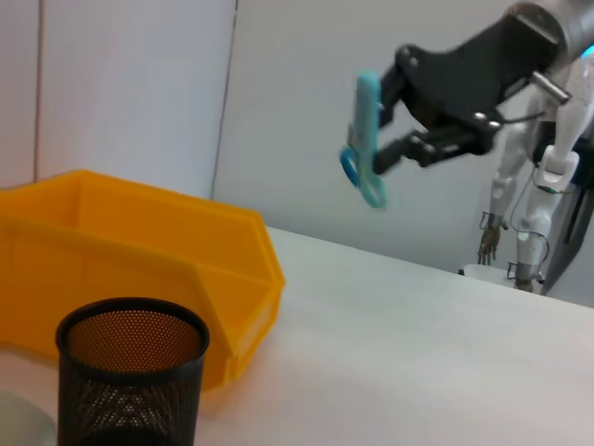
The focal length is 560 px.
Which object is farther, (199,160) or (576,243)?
(576,243)

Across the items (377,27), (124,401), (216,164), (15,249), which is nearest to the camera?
(124,401)

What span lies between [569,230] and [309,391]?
178.5 centimetres

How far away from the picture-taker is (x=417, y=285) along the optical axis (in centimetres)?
73.0

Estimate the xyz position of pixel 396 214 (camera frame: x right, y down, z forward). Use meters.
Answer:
(0.160, -0.017, 0.853)

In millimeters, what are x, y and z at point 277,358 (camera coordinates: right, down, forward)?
(-12, 120, 513)

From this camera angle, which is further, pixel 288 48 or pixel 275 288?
pixel 288 48

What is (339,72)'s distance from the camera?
806 mm

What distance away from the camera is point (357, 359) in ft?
1.753

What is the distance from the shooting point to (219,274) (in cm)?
52.5

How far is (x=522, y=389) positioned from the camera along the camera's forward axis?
0.532 metres

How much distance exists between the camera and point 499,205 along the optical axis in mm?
2327

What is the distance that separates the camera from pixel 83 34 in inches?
19.69

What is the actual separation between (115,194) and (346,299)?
0.283 metres

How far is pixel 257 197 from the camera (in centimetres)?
89.6

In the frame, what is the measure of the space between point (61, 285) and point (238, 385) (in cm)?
15.9

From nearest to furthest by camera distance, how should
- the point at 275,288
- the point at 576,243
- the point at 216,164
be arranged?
the point at 275,288
the point at 216,164
the point at 576,243

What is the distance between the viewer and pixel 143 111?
0.636 m

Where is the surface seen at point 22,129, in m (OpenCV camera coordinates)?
(-0.216, -0.078, 0.461)

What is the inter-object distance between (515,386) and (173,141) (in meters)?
0.484

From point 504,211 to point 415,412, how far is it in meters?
2.026

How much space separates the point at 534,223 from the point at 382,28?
1.245 m

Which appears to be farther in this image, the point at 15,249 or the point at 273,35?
the point at 273,35
